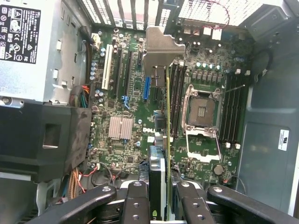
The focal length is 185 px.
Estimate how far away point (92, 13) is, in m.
0.312
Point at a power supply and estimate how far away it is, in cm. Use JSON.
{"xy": [28, 51], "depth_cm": 21.7}
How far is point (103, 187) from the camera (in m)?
0.100
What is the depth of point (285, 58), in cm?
28.1
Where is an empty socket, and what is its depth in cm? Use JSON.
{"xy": [202, 112], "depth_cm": 37.2}
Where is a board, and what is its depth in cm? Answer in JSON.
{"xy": [121, 153], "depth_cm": 37.0}
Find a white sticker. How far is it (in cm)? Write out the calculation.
Position in the image: (283, 138)
Edge pixels: (282, 150), (284, 129)
Size in pixels = sqrt((284 - 282)**2 + (150 - 129)**2) = 21 px
Physical size ~ 3.0 cm
Depth = focal length * physical size / size in pixels = 185 * 3.0 / 21 = 26.4 cm
